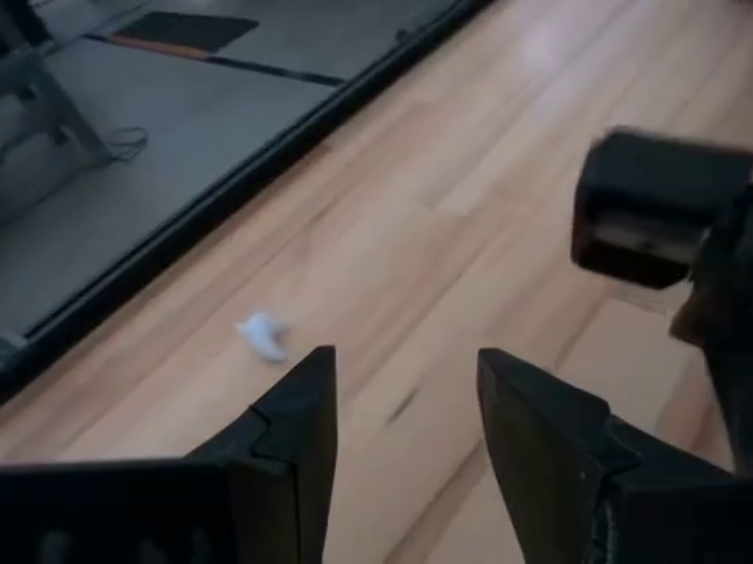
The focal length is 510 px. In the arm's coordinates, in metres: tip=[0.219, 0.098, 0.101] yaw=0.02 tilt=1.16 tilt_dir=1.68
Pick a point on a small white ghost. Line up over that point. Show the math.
Small white ghost: at (261, 329)
Going straight down, the gripper lands at: (471, 552)
Error right in the picture: about -0.101 m
Error up in the picture: about 0.119 m
Picture right, in the arm's axes = (cos(yaw), sin(yaw)) = (cos(0.02), sin(0.02)) = (1.000, 0.020)
Picture up, in the arm's axes = (-sin(yaw), cos(yaw)) = (-0.020, 1.000)
Move = error right * picture right + error up * picture up = -0.101 * (1.000, 0.020) + 0.119 * (-0.020, 1.000) = (-0.103, 0.117) m
Target = tip + move = (0.219, 0.098) + (-0.103, 0.117) = (0.116, 0.215) m
Distance to move = sqrt((-0.103)^2 + 0.117^2) = 0.156 m
Lined up before moving (within 0.02 m)? 0.156 >= 0.02, so no
